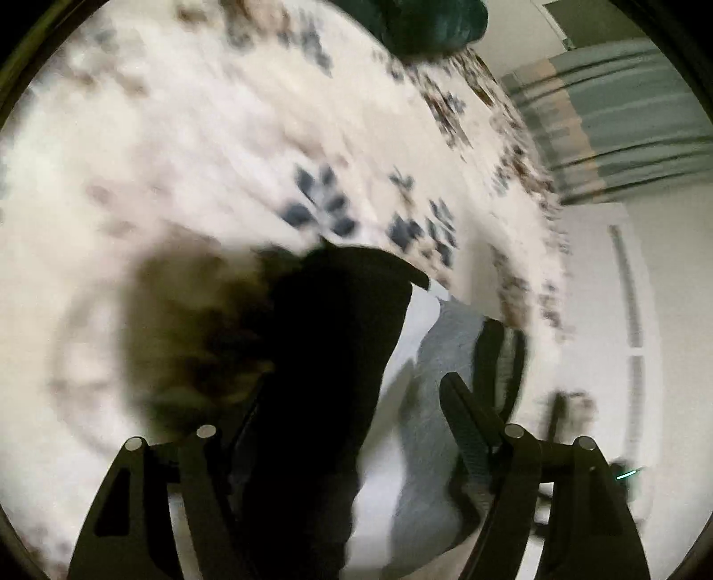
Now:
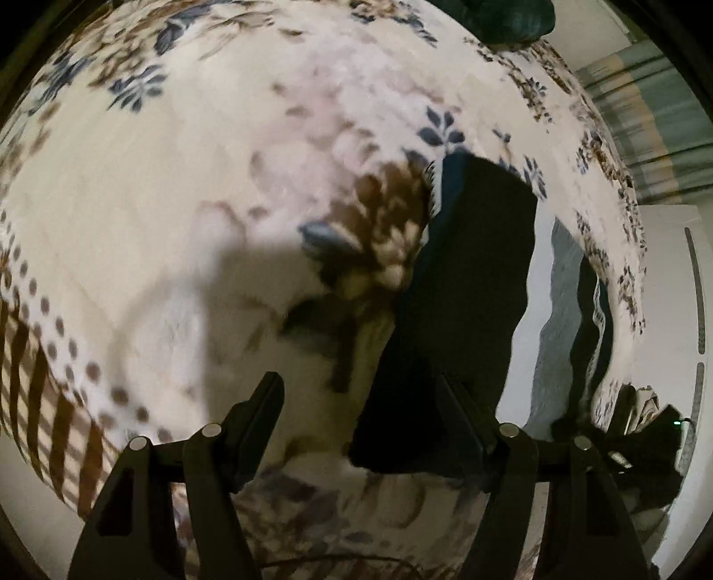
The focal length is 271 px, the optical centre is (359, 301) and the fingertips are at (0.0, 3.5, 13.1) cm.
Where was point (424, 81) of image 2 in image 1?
[299, 127]
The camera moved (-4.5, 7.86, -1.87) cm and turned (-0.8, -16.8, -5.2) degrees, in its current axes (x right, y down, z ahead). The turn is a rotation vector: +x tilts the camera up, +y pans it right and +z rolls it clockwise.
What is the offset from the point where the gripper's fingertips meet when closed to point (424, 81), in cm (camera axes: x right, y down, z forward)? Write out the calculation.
Same point in image 1: (299, 127)
Lens distortion: too large to triangulate
Depth ≈ 19.8 cm
Right of the camera ≈ 6.4 cm
Down from the camera ≈ -21.8 cm
Offset = (right, down, depth) - fingertips = (6.4, -21.8, 19.8) - (0.0, 3.5, 13.1) = (6.4, -25.3, 6.7) cm
Would closing now pinch that exact spot? no
